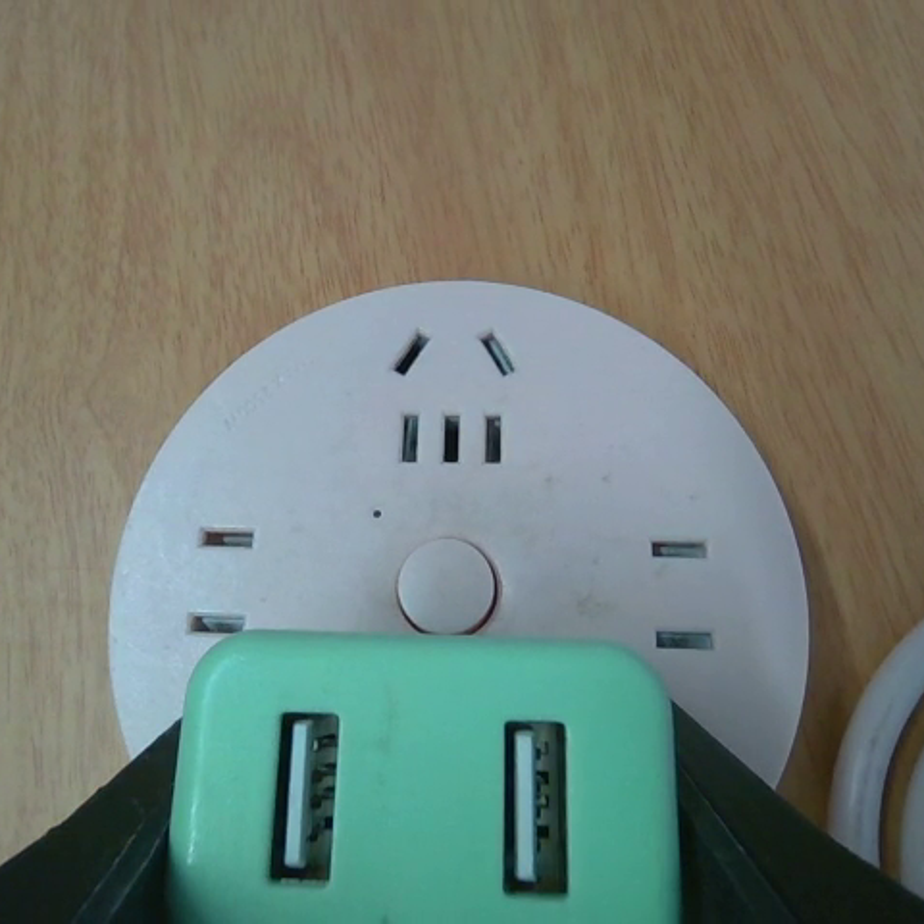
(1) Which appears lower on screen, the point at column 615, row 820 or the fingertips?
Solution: In the image, the point at column 615, row 820 appears lower than the fingertips.
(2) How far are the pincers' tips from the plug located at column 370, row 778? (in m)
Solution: Something like 0.04 metres.
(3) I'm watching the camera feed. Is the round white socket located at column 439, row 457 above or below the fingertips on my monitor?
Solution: In the image, the round white socket located at column 439, row 457 is above the fingertips.
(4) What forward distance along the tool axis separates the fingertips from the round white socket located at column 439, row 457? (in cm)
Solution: 3 centimetres along the approach axis.
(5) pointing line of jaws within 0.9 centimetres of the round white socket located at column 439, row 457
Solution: No.
